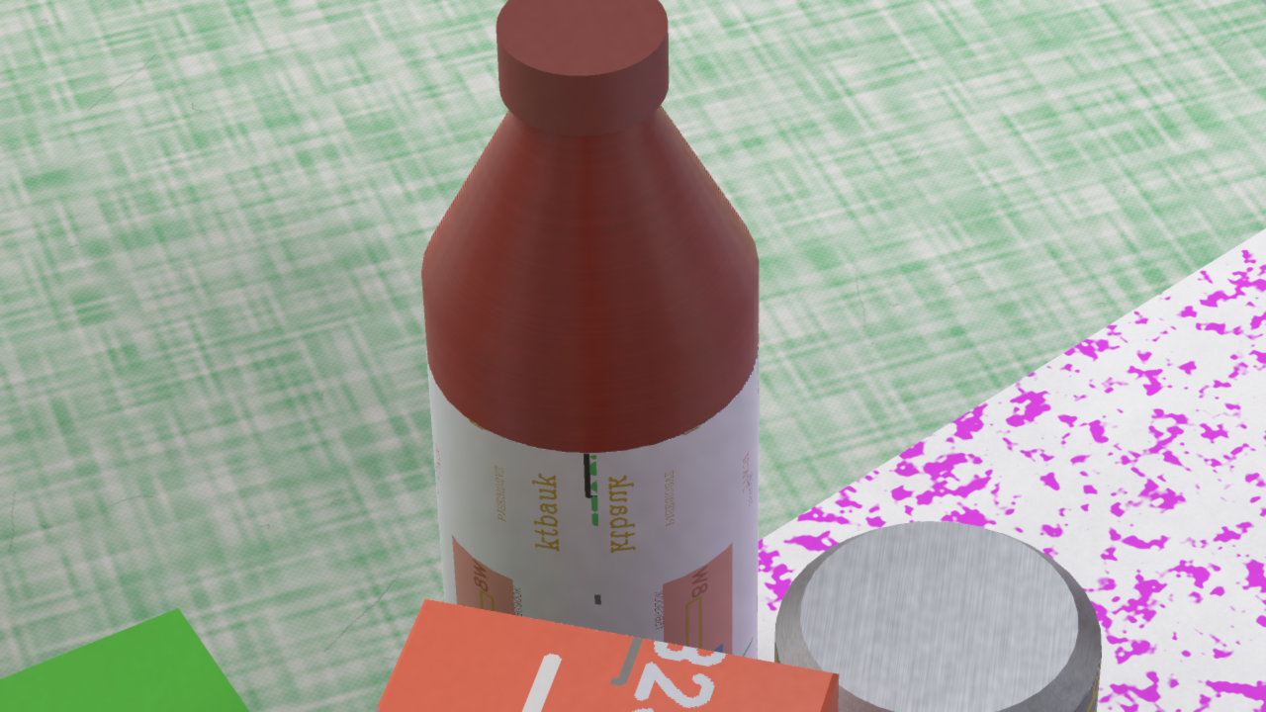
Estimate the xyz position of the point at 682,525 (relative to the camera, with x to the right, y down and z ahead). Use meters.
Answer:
(0.009, 0.031, 0.690)

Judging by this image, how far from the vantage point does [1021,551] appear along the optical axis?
613 millimetres

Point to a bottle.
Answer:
(595, 349)

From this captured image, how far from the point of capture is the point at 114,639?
2.402 feet

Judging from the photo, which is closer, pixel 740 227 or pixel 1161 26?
pixel 740 227

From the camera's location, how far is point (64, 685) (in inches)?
28.46

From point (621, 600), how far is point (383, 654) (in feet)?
0.339

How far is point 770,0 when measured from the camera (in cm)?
96.0

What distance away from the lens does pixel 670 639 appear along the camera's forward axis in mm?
707

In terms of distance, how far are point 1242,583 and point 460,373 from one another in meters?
0.208

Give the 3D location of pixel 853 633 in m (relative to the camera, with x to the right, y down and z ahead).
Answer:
(0.035, 0.045, 0.599)

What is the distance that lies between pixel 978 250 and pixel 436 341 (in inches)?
9.33

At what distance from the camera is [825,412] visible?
84.0 centimetres

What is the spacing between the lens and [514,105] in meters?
0.647

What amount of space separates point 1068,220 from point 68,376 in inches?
9.44

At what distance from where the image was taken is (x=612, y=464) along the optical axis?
67.4 cm

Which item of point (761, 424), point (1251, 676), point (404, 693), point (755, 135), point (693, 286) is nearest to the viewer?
point (404, 693)

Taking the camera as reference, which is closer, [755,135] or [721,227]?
[721,227]
